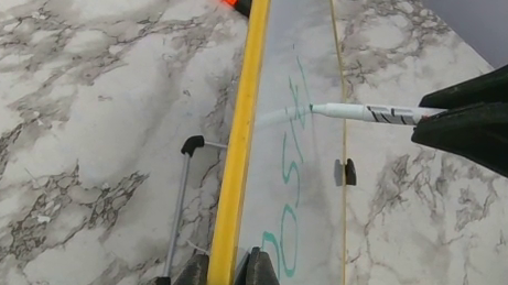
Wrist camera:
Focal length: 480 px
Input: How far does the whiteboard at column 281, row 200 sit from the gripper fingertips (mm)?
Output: 49 millimeters
